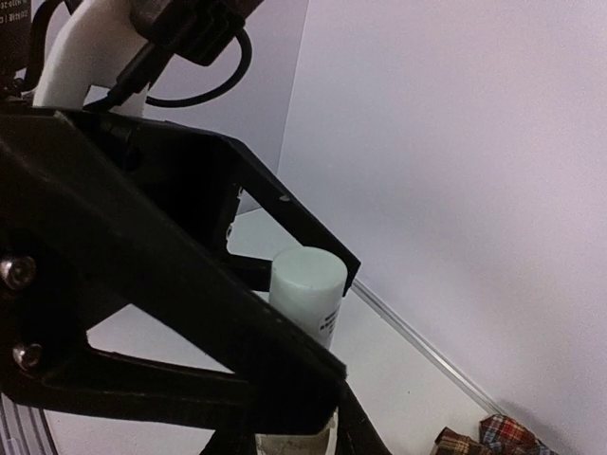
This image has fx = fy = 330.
Say whether the spot at (x=359, y=235) is located less than 1900 millimetres from the camera that shot this. Yes
Say whether the spot at (x=550, y=304) is located less than 800 millimetres from the camera that shot this. Yes
Say whether the spot at (x=387, y=427) is located less than 900 millimetres from the camera that shot this. Yes
Say whether the spot at (x=81, y=357) is located less than 34 millimetres from the camera that shot this. No
Say whether the spot at (x=317, y=31) is located less than 400 millimetres from the camera that shot this. No
Say whether the spot at (x=515, y=285) is located less than 210 millimetres from the camera that shot this. No
Compute the depth of the spot at (x=378, y=349) in camera coordinates. Use millimeters. Roughly is fine. Spell it out. Six hundred forty-two millimetres
Please give distance of the spot at (x=378, y=349) from the spot at (x=515, y=285). Use millimeters. Roughly is fine. Spell it out. Three hundred six millimetres
